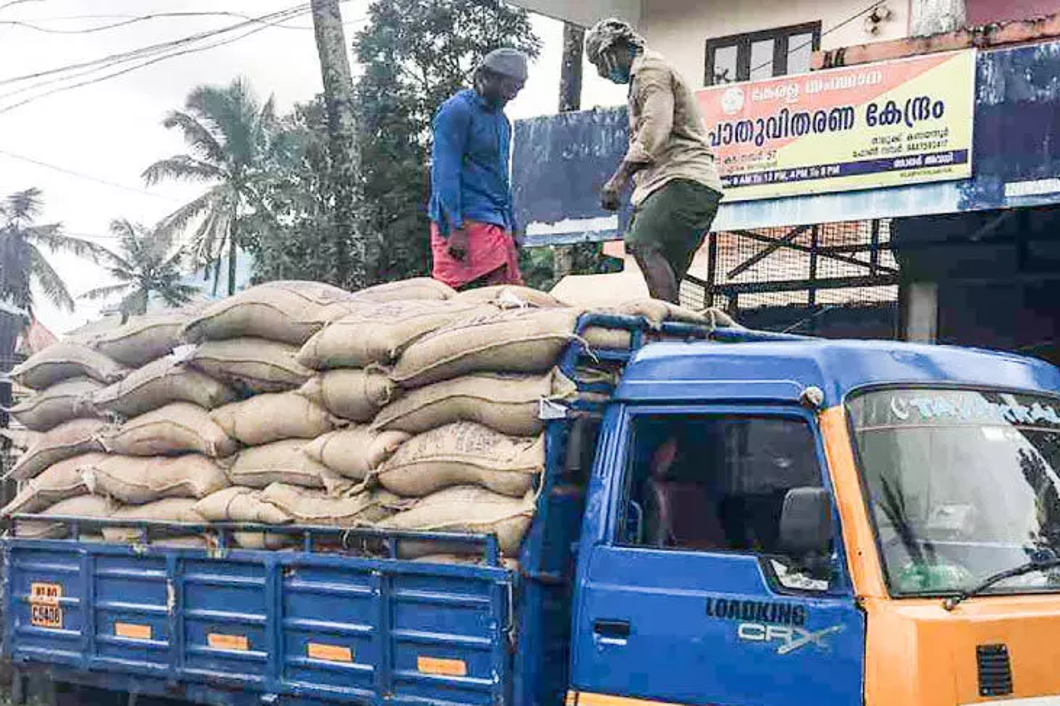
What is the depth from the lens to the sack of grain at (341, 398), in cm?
596.1
